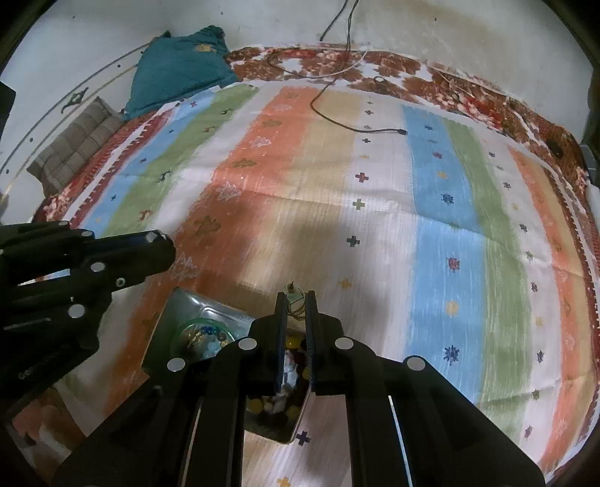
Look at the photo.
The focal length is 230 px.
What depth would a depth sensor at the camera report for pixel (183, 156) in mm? 382 millimeters
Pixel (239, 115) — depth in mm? 449 millimeters
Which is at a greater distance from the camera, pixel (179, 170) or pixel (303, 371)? Pixel (179, 170)
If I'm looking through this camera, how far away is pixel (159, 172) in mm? 367 millimeters
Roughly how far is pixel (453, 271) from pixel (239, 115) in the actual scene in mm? 507 millimeters
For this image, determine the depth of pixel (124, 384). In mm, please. 174 millimeters
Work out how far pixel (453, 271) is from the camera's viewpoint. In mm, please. 243 millimeters
